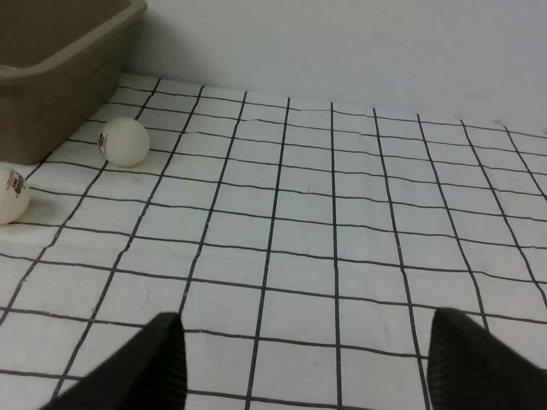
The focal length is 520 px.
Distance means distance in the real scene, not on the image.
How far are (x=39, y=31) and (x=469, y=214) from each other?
18.03 inches

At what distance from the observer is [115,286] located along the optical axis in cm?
32.4

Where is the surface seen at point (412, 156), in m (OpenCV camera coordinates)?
(0.133, -0.046, 0.493)

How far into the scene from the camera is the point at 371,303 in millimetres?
329

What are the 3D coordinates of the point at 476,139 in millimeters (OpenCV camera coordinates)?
(212, -69, 535)

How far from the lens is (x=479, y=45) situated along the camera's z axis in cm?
52.6

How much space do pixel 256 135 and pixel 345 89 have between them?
13.1 cm

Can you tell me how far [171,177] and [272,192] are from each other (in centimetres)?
8.4

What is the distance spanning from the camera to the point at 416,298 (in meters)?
0.336

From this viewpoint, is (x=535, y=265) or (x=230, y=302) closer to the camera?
(x=230, y=302)

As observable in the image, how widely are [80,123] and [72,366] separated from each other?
0.265 metres

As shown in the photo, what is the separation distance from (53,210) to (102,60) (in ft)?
0.535

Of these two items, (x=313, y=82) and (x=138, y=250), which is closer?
(x=138, y=250)

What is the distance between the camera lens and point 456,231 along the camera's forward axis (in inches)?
15.81

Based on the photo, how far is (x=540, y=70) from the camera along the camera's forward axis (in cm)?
53.1

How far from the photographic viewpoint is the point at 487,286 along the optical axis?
352mm

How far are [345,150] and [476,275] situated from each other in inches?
7.15

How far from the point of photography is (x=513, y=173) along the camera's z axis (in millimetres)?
483

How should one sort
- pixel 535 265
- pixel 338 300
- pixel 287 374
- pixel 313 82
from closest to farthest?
pixel 287 374, pixel 338 300, pixel 535 265, pixel 313 82

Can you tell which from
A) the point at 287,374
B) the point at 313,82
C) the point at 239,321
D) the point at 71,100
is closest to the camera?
the point at 287,374

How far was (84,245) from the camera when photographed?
352 millimetres

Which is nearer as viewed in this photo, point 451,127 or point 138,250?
point 138,250

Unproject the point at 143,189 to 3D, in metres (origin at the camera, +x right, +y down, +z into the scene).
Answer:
(-0.102, -0.012, 0.411)
